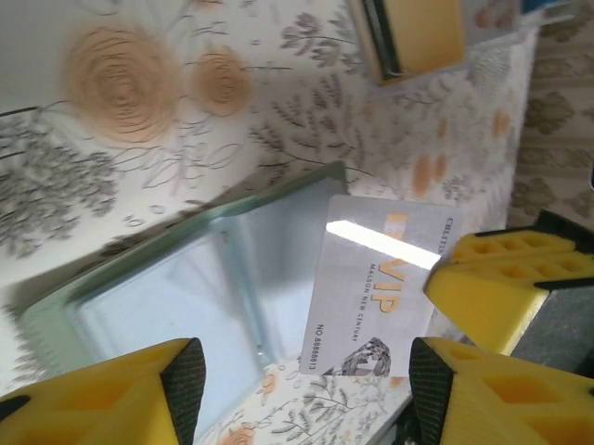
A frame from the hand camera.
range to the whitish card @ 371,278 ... 14.5 centimeters
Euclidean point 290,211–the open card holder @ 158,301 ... 7.9 centimeters
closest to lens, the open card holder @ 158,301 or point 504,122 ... the open card holder @ 158,301
